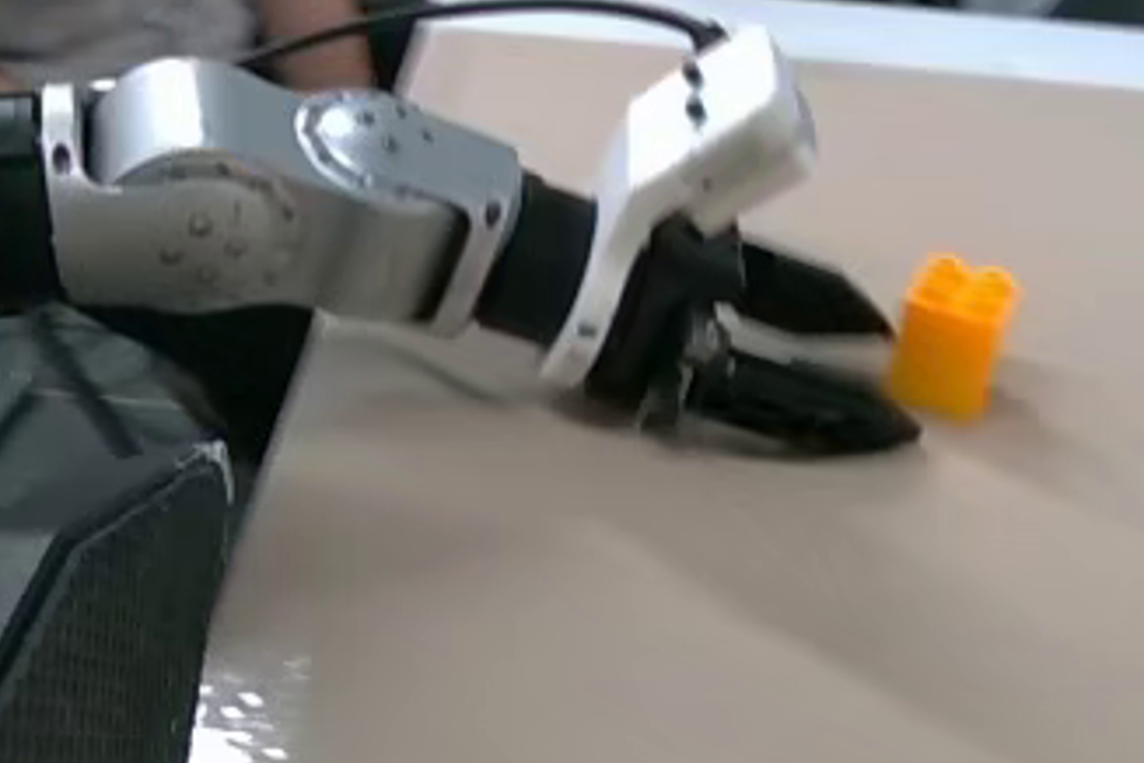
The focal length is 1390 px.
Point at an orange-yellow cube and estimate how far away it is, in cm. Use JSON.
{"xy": [960, 306], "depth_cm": 42.1}
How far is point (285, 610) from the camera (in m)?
0.342
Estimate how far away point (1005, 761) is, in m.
0.315
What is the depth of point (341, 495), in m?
0.383
